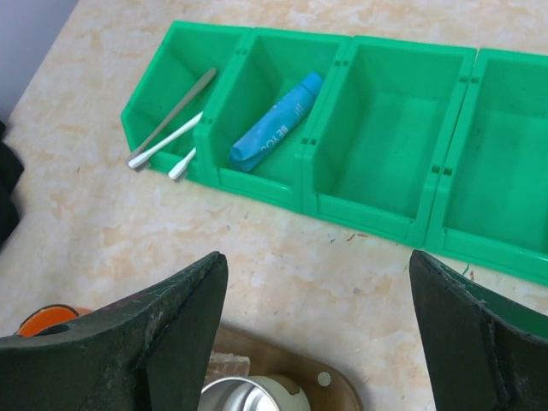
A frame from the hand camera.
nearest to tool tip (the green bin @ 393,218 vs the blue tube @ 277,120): the green bin
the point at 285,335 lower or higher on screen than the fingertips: lower
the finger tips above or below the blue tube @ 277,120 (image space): below
